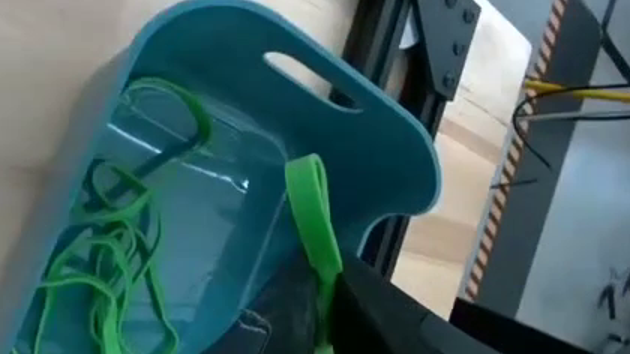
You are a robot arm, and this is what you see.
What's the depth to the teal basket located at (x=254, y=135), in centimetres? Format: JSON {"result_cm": 23.8}
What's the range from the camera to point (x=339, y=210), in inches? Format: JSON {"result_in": 9.5}
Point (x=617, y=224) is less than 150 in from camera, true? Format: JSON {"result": true}
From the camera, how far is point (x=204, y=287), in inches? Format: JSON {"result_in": 9.2}
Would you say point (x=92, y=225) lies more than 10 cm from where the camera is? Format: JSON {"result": true}
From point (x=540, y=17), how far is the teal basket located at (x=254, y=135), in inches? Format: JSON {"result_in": 86.0}
